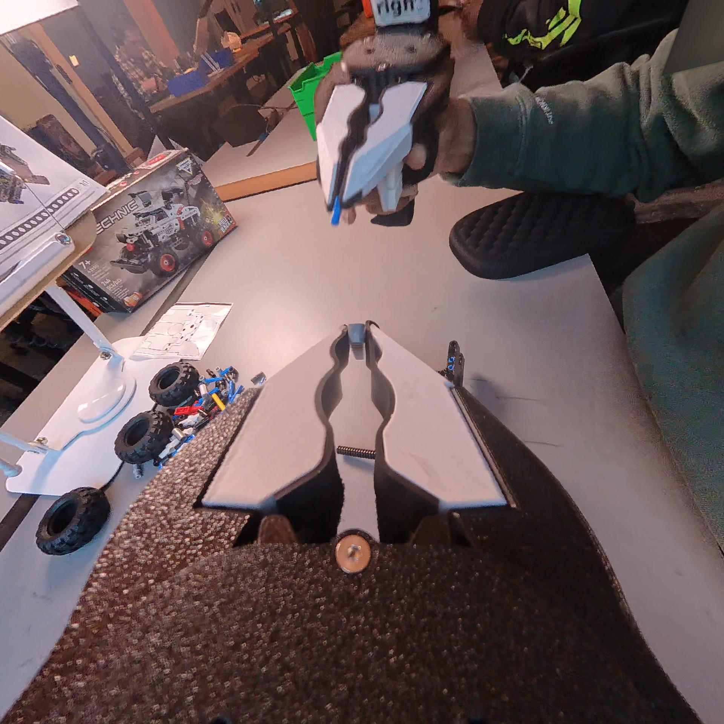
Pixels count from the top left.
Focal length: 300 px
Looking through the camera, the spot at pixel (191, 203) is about 0.540 m away.
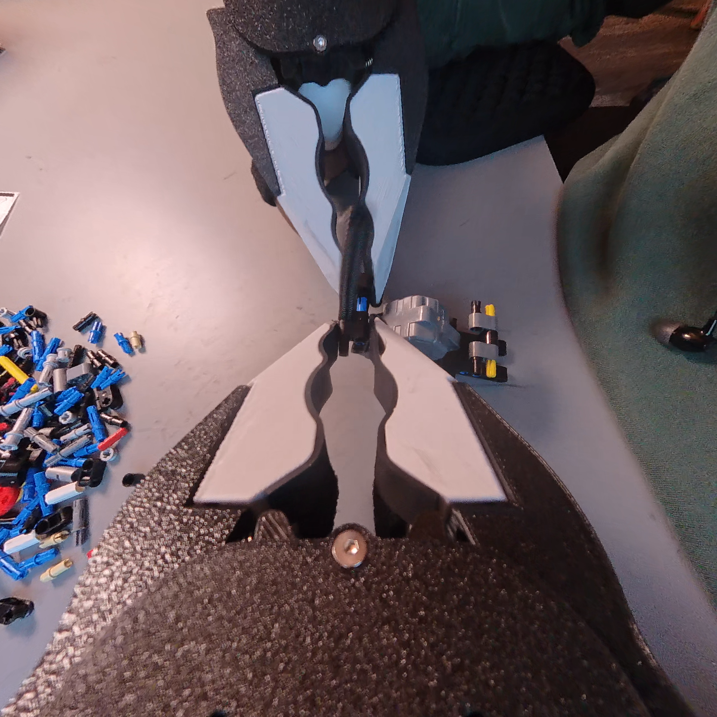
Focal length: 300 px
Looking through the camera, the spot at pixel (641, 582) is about 0.143 m away.
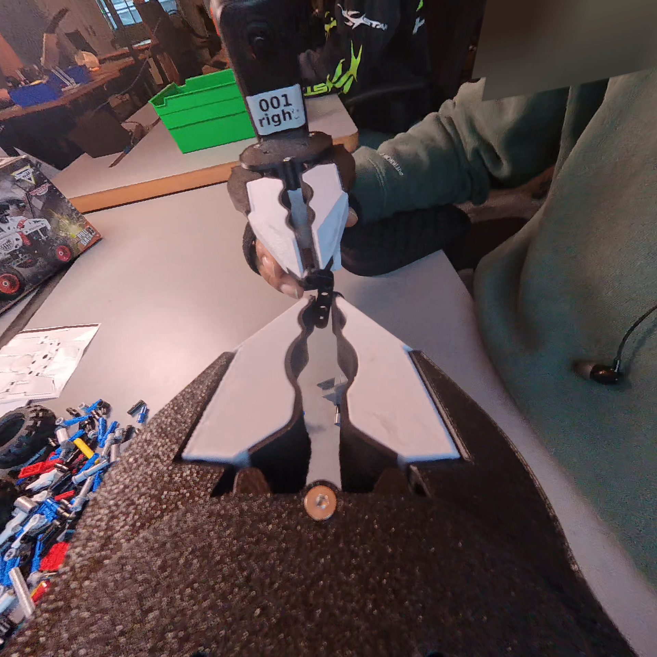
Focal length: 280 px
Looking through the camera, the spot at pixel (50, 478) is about 0.237 m away.
